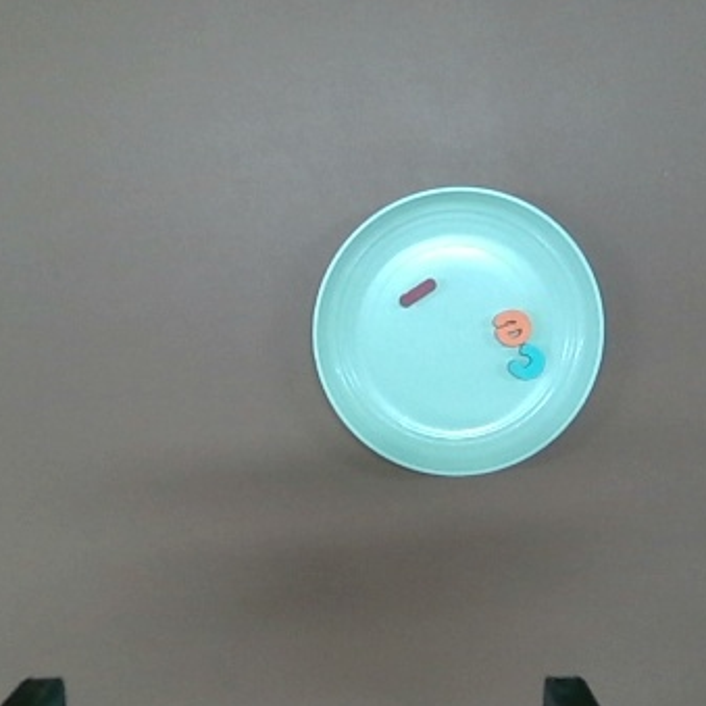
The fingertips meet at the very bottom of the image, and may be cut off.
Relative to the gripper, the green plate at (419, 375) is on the right.
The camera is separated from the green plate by 57.2 centimetres.
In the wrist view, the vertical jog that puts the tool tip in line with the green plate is 3.6 centimetres up.
